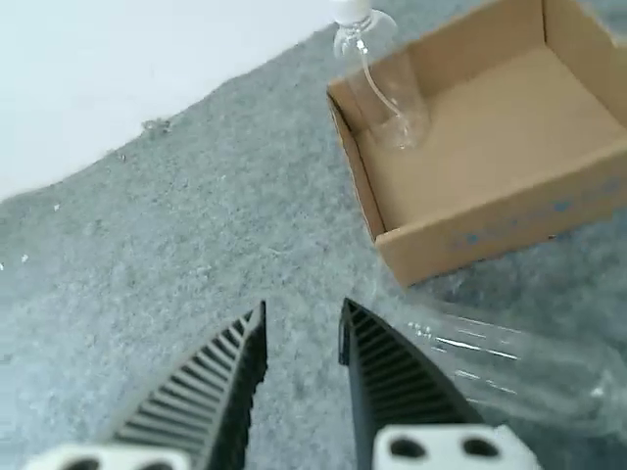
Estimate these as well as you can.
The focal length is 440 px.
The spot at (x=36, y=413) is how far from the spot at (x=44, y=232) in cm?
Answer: 19.1 centimeters
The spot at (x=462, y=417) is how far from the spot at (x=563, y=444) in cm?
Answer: 13.8 centimeters
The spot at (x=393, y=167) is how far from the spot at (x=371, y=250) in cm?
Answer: 5.9 centimeters
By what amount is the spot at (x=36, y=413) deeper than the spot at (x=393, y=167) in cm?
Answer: 6.3 centimeters
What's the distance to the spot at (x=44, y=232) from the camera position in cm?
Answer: 45.9 centimeters
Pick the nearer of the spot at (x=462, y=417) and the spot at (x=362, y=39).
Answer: the spot at (x=462, y=417)
